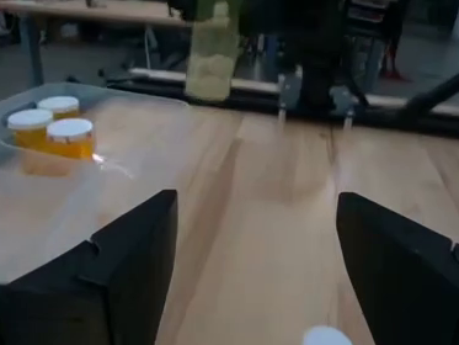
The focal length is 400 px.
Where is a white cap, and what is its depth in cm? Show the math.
Position in the image: (30, 120)
Edge pixels: (7, 120), (52, 120)
Apparent span = 52 - 7 = 45 px
Real span: about 4.5 cm
Distance = focal length * real span / apparent span = 400 * 4.5 / 45 = 40.0 cm
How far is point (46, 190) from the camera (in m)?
0.41
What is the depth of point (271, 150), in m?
0.56
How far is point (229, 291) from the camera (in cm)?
31.4
